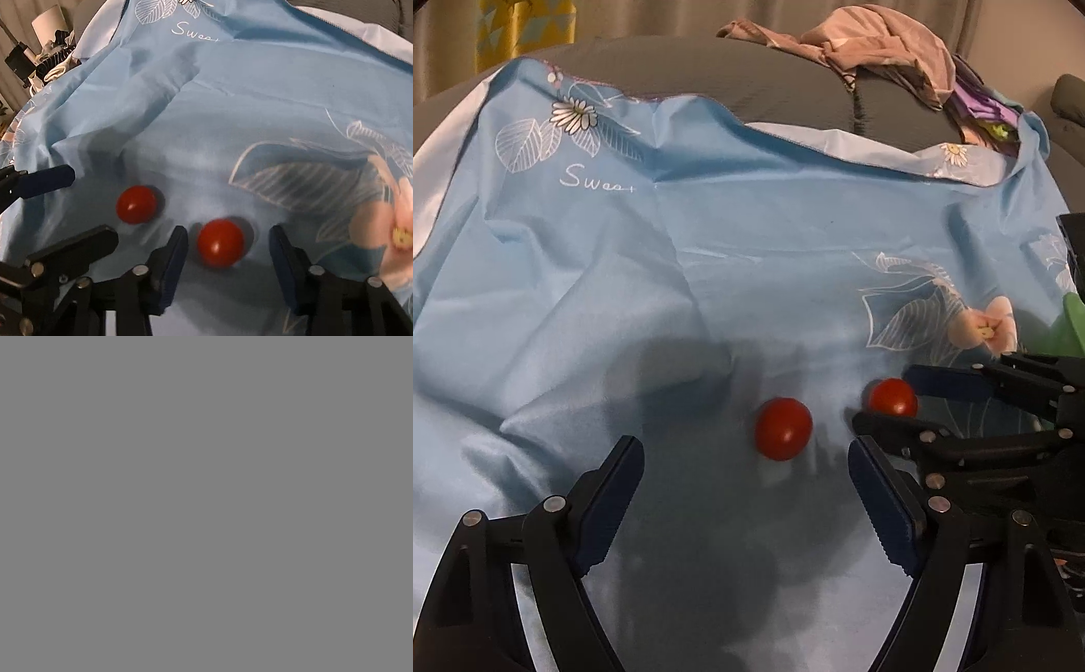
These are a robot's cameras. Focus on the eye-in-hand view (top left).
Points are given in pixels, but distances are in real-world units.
Measure the point at (101,176) to the point at (258,16), straight line. They're about 30.5 centimetres apart.
Distance of the point at (101,176) from the lens? That's 15.8 centimetres.
So how far away from us is the point at (141,85) in this picture? About 18.8 centimetres.
Where along the depth axis is the point at (80,63), counting from the camera? That's 44.6 centimetres.
